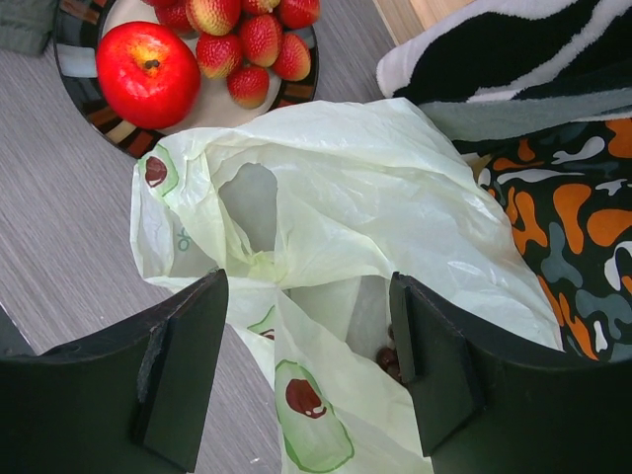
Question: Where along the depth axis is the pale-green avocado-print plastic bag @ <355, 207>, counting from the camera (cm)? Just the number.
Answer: 29.3

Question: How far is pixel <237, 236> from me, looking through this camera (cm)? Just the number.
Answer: 29.9

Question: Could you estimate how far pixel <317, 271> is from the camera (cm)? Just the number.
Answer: 29.2

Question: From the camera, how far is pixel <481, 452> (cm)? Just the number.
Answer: 7.6

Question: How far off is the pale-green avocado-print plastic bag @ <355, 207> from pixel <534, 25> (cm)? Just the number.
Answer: 15.5

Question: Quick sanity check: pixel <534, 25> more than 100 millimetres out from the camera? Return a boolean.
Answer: true

